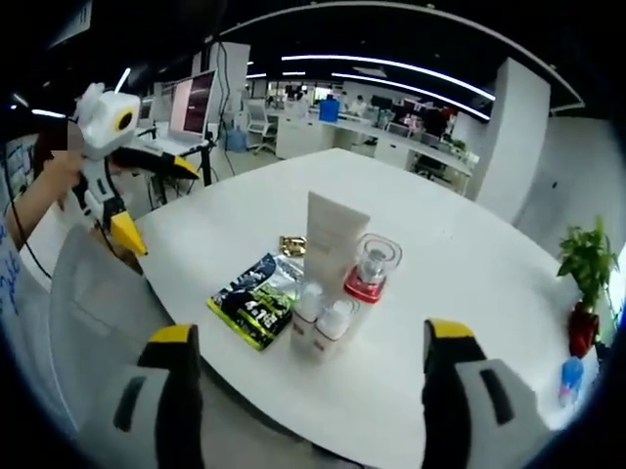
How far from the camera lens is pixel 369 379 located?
206 millimetres

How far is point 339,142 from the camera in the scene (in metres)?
2.99

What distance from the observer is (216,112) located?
3.28 meters

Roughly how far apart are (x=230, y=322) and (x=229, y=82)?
15.174 ft

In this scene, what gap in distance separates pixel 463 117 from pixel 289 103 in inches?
156.82

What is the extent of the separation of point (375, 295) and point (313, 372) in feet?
0.44

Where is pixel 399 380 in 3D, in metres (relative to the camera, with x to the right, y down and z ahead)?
(0.116, 0.196, 0.203)

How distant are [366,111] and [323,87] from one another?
131.2cm

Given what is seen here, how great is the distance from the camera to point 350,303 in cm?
17.1

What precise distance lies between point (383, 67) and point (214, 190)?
5.15 meters

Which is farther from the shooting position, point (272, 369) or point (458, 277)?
point (458, 277)

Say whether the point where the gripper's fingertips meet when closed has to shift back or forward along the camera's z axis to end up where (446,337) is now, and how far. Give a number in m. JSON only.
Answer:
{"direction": "back", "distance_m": 0.052}

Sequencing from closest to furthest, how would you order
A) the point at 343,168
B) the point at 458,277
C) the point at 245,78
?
the point at 458,277, the point at 343,168, the point at 245,78

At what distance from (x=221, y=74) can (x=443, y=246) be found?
4640 millimetres

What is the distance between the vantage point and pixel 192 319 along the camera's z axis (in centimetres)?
24.0

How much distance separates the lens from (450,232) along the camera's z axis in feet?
1.76

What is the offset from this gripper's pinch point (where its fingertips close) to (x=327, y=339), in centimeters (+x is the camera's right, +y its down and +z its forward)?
(0.4, 4.8, 5.3)

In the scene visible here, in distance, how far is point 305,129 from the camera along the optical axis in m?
2.60

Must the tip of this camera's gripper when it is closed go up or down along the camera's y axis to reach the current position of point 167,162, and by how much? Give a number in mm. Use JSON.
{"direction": "up", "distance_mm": 151}

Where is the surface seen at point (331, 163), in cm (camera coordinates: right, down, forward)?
(8.5, -30.8, 87.3)

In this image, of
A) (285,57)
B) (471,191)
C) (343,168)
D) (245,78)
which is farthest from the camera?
(285,57)

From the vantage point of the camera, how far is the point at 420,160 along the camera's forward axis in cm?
276.1

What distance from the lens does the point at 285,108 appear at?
8.839 ft

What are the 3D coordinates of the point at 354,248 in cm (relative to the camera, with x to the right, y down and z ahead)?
(3.7, 1.4, 17.6)

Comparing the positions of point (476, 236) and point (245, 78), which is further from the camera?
point (245, 78)

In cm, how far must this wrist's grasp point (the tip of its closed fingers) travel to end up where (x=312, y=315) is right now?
6.2
